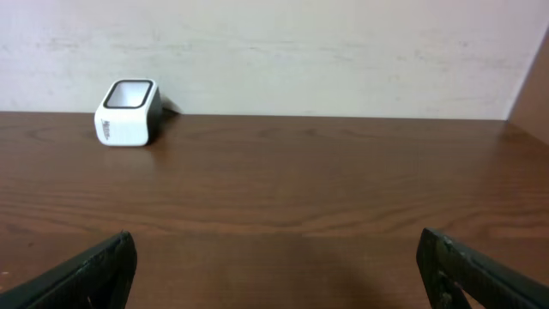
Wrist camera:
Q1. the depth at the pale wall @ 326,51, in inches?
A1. It's about 22 in away.

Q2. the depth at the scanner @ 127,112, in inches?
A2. It's about 18 in away.

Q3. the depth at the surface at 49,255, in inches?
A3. It's about 11 in away.

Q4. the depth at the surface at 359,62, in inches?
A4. It's about 22 in away.

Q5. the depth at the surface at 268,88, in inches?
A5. It's about 23 in away.

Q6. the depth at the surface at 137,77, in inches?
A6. It's about 23 in away.

